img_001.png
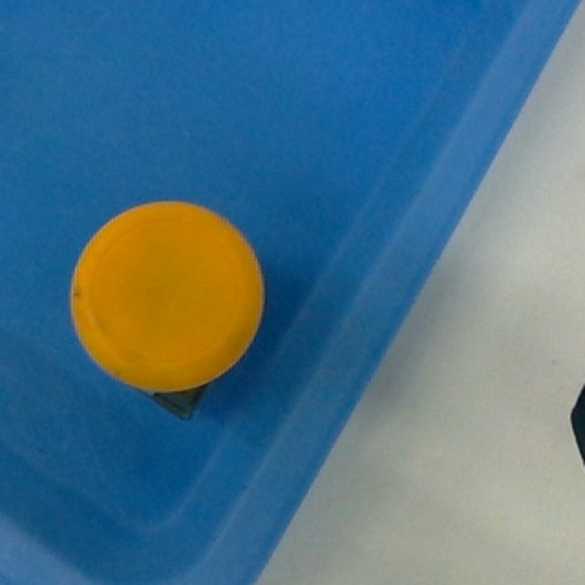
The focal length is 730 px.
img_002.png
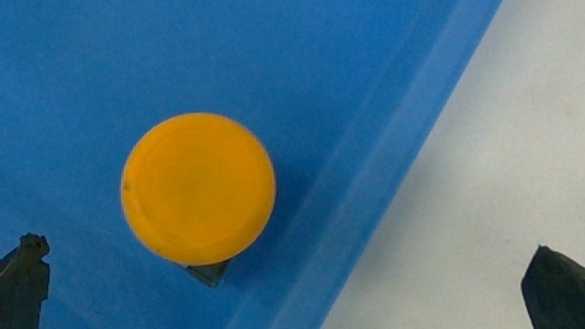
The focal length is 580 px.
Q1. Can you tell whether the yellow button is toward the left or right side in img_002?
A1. left

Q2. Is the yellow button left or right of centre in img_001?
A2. left

